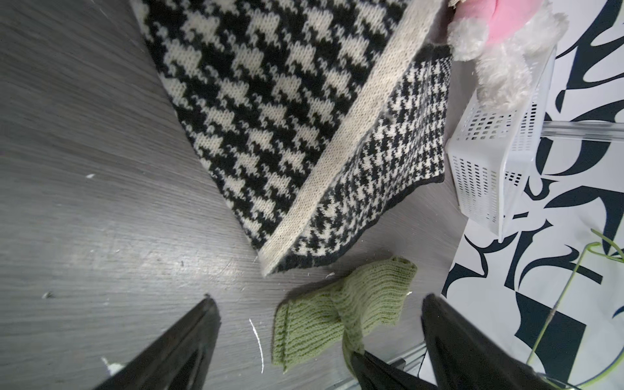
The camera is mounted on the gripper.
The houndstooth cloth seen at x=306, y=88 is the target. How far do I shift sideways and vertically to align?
0.6 cm to the left and 7.9 cm up should do it.
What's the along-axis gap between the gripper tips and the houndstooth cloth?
That'd be 8.1 cm.
